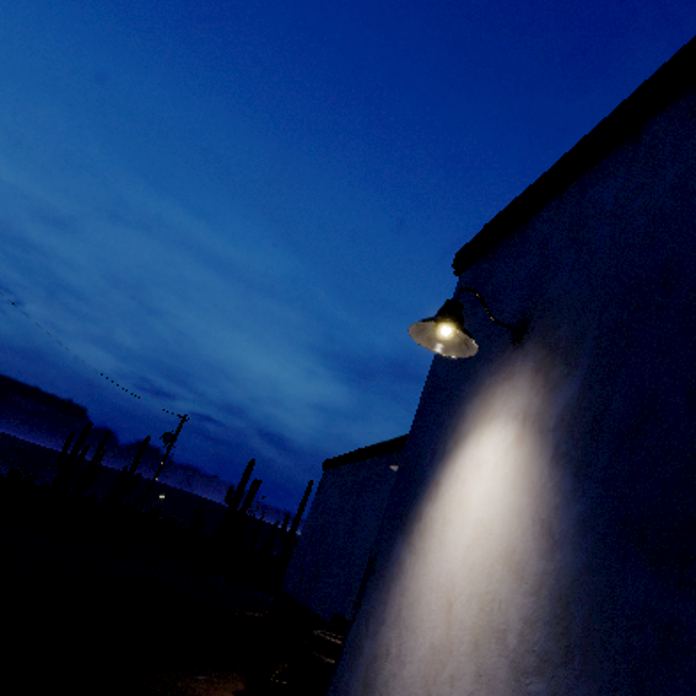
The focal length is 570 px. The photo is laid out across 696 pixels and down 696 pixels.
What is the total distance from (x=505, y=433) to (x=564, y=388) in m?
0.56

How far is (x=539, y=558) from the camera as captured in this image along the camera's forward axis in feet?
8.25

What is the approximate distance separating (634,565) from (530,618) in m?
0.65

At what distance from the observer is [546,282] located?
368 cm

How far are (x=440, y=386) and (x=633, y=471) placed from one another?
106 inches

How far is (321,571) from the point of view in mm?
11890

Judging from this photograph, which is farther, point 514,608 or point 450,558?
point 450,558

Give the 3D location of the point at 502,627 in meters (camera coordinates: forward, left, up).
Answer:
(2.57, -0.74, -1.33)

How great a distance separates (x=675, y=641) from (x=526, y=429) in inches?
60.5

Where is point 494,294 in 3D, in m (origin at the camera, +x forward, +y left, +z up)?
(4.50, -1.21, 0.43)

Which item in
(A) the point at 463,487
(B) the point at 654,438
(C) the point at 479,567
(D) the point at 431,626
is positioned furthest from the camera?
(A) the point at 463,487

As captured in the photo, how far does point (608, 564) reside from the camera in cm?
208

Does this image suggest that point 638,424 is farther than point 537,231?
No

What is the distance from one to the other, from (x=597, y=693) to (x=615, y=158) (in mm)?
3052

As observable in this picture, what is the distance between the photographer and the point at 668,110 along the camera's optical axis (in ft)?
10.1

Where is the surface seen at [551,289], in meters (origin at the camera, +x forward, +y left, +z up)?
(3.56, -1.34, 0.39)

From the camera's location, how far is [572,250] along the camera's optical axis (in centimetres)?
351

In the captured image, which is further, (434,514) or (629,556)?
(434,514)

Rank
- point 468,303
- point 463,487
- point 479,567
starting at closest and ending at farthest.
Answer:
point 479,567 → point 463,487 → point 468,303

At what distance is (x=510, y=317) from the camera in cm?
400

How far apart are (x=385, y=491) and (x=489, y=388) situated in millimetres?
6732

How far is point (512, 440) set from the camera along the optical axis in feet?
10.6

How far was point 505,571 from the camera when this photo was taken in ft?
8.97
